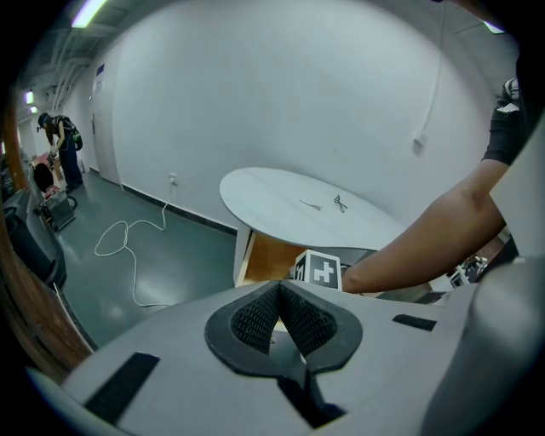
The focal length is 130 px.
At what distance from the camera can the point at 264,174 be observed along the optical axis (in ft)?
1.984

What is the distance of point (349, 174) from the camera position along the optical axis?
765mm

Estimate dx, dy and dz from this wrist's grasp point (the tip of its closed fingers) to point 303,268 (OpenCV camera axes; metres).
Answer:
(0.039, 0.033, 0.092)

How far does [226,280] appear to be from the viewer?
911 millimetres

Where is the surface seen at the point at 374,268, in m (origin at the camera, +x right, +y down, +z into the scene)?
(0.173, 0.092, 0.183)

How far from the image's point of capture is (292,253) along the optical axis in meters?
0.541

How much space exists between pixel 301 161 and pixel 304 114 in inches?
11.29

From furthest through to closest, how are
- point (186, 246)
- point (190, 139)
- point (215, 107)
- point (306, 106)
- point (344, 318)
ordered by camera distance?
1. point (186, 246)
2. point (190, 139)
3. point (215, 107)
4. point (306, 106)
5. point (344, 318)

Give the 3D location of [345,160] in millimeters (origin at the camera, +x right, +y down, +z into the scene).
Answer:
(447, -356, 724)

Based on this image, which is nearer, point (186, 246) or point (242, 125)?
point (242, 125)

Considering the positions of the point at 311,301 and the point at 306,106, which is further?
the point at 306,106

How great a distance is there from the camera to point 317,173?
80.1cm

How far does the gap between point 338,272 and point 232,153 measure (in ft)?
3.006

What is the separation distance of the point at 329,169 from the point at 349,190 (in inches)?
8.32

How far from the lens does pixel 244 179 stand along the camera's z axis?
19.58 inches

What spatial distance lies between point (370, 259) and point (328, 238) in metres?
0.149

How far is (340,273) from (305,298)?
6.28 inches

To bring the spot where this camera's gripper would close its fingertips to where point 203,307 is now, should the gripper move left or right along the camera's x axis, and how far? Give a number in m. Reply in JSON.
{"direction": "left", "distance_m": 0.045}

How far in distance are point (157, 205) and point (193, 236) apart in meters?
0.699

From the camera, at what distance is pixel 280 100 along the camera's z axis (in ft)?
1.973

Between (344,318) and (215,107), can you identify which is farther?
(215,107)

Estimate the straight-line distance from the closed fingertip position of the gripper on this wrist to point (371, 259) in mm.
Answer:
192

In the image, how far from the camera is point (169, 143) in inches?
32.56

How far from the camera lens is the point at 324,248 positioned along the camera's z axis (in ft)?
1.030

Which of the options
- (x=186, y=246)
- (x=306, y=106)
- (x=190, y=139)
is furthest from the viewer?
(x=186, y=246)

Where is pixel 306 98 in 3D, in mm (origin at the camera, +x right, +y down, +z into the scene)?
(183, -679, 574)

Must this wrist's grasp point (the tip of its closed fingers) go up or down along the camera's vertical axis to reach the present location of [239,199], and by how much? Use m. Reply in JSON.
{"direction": "up", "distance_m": 0.103}
